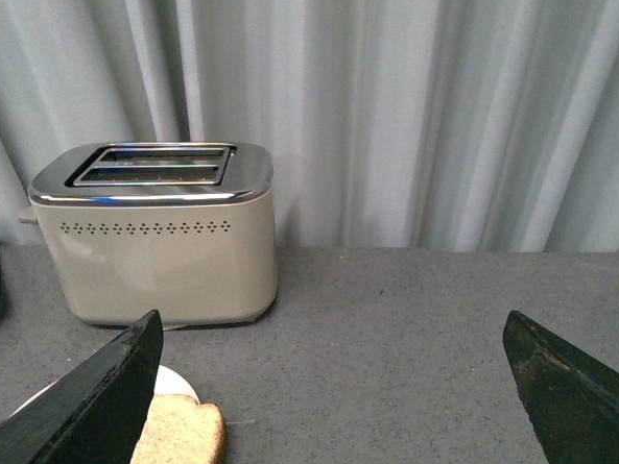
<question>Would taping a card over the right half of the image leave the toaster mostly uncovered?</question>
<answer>yes</answer>
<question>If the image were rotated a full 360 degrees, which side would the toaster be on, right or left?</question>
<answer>left</answer>
